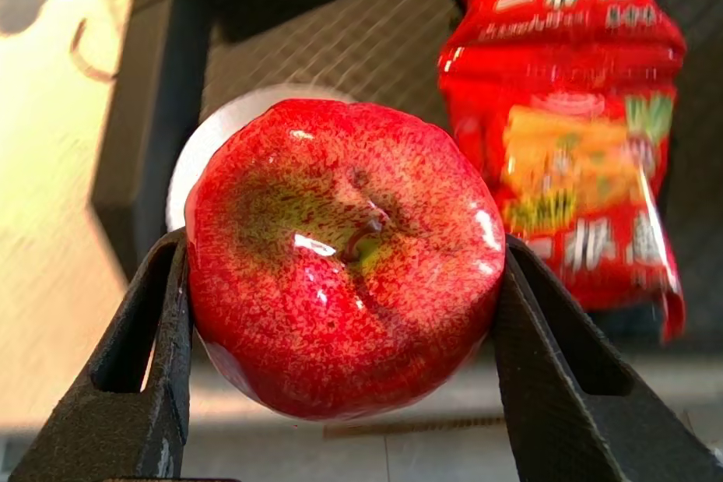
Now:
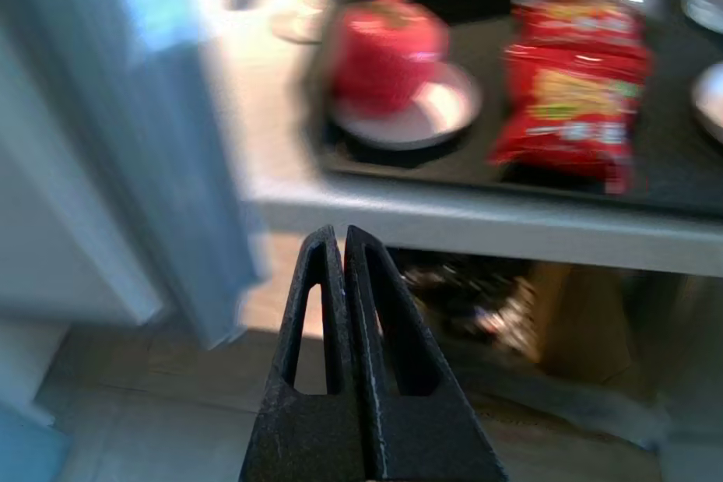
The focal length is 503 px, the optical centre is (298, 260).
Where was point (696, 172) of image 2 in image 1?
out of view
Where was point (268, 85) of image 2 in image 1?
[74, 165]
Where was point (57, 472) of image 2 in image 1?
out of view
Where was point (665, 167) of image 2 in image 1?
out of view
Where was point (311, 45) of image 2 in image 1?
[129, 73]
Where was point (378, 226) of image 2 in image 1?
hidden
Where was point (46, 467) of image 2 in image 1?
out of view
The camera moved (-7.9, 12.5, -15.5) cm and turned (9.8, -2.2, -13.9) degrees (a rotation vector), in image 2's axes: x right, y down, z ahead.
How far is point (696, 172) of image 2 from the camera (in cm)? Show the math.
Same point in image 1: out of view, so can't triangulate
Depth ≈ 33.2 cm
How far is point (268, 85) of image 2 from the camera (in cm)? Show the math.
Same point in image 1: (74, 165)
Lens distortion: small
With the camera's turn undone = (74, 165) rotated by (-9.8, 2.2, 13.9) degrees = (120, 206)
Parallax in x = 120 - 268 = -148 px
Pixels from centre = 120 - 298 = -178 px
Depth = (focal length × move right - pixels from centre × move ahead) / parallax = (503 × (-7.9) - (-178) × (-15.5)) / (-148) = (-3973.7 - 2759) / (-148) = -6732.7 / (-148) = 45.5 cm
